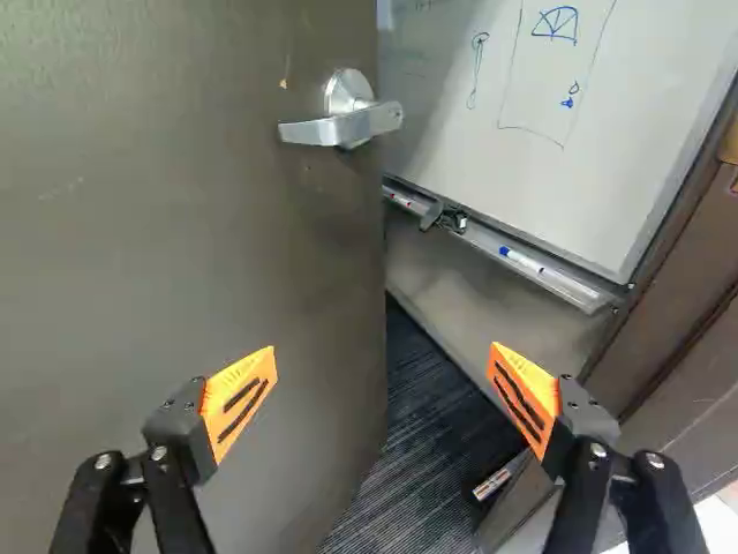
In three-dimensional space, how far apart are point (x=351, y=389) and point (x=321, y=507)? 331 mm.
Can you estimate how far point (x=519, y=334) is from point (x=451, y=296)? 337 mm.
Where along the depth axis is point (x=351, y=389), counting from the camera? 602 mm.
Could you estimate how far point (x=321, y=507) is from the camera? 665 mm.
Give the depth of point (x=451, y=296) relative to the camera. 1202 mm.
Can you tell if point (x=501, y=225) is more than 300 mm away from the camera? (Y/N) Y.
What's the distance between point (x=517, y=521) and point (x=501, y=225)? 647 mm.
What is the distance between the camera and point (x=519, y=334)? 932 mm.
